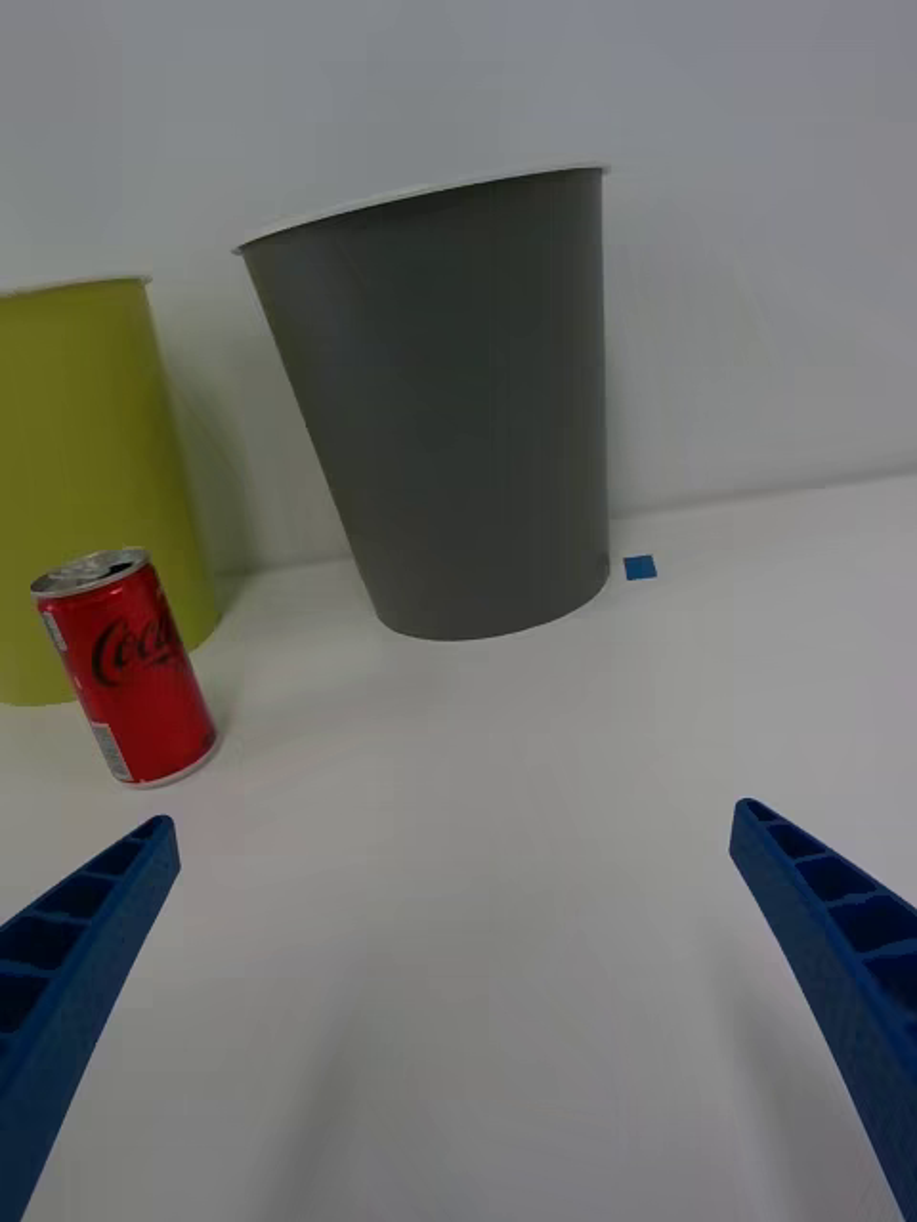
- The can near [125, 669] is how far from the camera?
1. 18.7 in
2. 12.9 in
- 2
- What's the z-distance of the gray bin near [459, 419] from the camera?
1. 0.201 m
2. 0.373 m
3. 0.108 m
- 2
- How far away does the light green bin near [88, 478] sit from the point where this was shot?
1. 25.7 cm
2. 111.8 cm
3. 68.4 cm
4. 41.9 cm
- 4
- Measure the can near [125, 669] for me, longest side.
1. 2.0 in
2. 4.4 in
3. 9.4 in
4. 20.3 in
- 2
